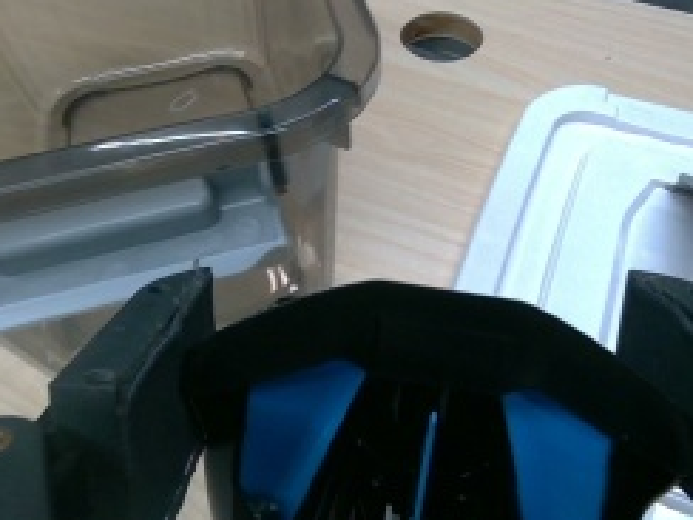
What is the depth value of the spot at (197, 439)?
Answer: about 81 millimetres
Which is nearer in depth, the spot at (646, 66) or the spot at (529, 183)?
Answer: the spot at (529, 183)
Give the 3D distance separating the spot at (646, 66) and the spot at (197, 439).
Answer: about 354 millimetres
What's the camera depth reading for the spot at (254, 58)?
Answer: about 364 millimetres
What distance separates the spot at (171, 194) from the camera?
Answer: about 153 millimetres
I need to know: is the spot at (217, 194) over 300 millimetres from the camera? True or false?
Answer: false
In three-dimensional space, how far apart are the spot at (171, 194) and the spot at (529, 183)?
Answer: about 194 millimetres
